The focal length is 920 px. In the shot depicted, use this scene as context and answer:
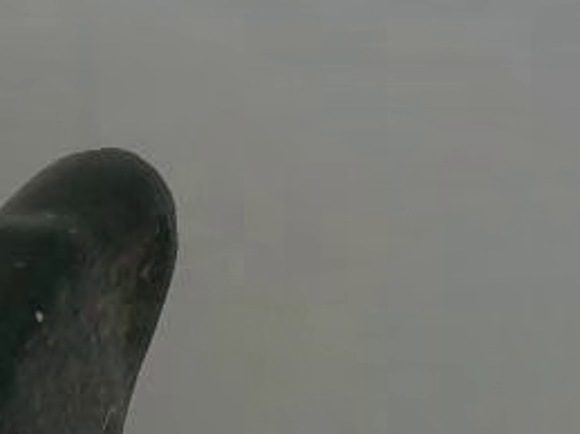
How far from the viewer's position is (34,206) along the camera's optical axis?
3.42 inches

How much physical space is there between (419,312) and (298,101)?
90mm

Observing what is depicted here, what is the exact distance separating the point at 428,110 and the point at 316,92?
3.7 centimetres

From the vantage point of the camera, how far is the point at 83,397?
0.080 metres

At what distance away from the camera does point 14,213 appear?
8.5 cm

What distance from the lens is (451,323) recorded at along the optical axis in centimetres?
32.9

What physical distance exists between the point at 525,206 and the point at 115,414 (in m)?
0.223

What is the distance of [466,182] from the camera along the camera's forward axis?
29.6 centimetres

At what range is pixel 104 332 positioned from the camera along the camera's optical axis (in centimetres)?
8.4

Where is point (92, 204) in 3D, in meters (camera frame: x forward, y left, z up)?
(0.088, 0.018, 0.001)

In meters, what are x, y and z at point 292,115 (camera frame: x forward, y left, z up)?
(0.300, -0.001, 0.034)

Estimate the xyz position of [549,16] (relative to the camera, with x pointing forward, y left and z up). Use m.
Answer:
(0.258, -0.076, 0.058)

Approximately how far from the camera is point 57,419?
0.245 ft

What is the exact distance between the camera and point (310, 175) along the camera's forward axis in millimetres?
311

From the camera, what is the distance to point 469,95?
27.9 centimetres

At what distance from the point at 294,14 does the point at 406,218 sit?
0.261 ft
